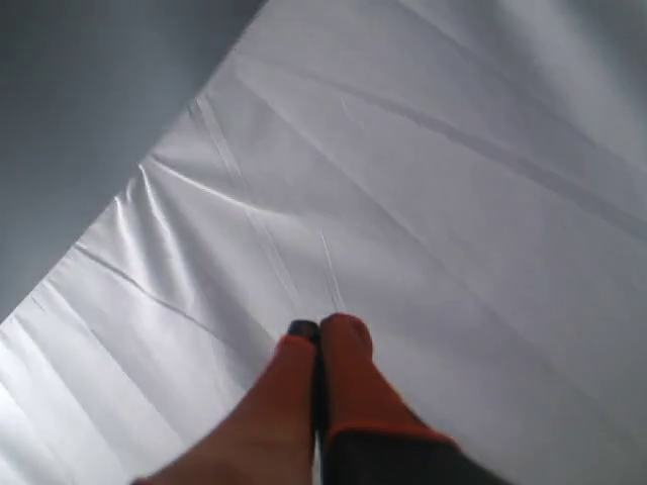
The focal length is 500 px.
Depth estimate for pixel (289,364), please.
9.2 cm
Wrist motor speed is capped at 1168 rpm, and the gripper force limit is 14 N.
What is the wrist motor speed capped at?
The wrist motor speed is capped at 1168 rpm.
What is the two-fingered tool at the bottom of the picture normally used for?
Gripping and picking up objects.
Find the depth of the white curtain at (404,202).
35.6 cm
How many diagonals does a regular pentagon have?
A regular pentagon has five diagonals.
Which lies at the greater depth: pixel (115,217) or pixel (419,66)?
pixel (115,217)
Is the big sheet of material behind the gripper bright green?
No, the sheet is white or pale grey.
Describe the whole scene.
Orange and black gripper fingers reach up from the bottom of the view. Behind them is a large, pale, creased sheet of smooth material with a slanted edge. A plain dark grey area fills the upper left corner.
